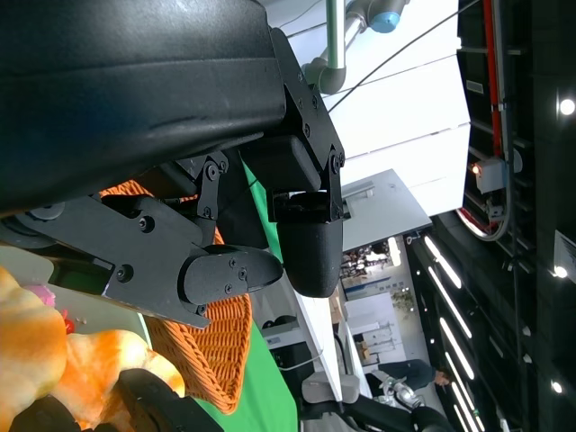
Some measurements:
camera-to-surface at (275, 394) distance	2.3 ft
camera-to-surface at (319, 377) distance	5.4 ft
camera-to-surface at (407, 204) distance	4.6 ft
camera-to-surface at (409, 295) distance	15.9 ft
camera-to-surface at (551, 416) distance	13.2 ft
